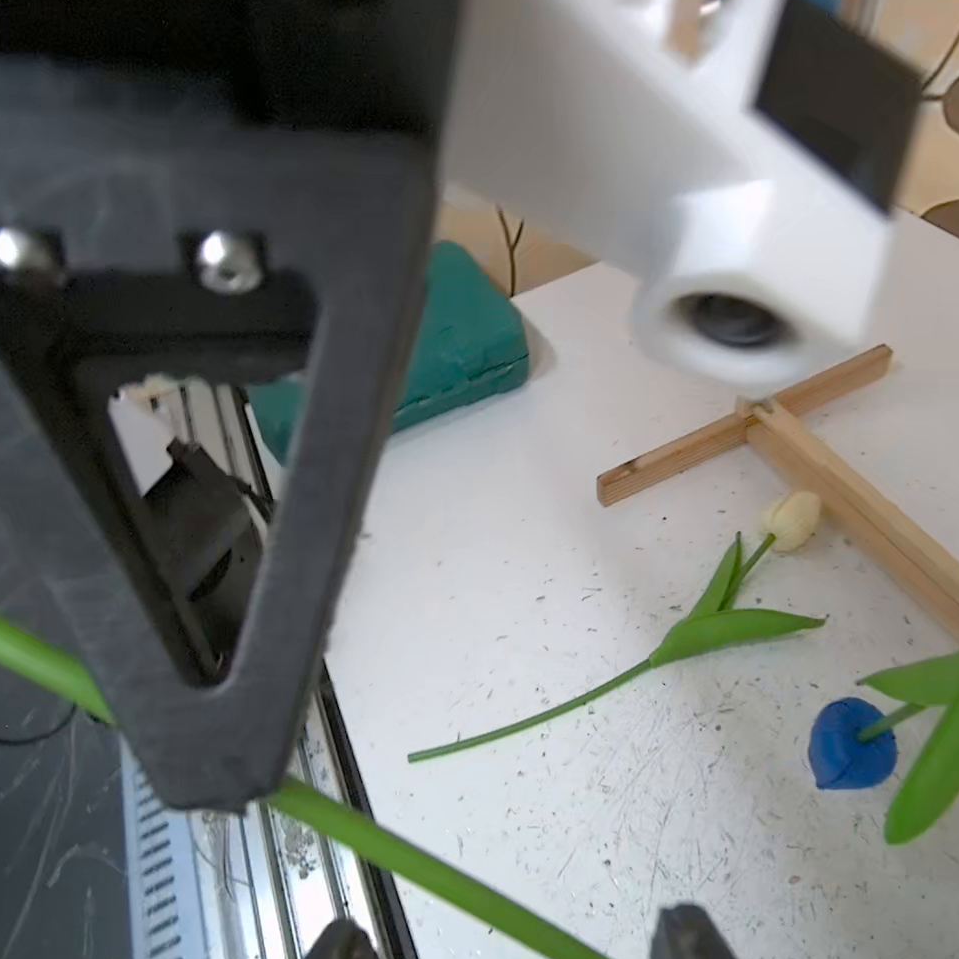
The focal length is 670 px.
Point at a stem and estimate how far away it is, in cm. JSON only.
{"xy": [639, 668], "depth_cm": 42.9}
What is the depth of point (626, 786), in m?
0.390
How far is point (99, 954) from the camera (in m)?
0.371
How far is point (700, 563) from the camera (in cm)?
47.3
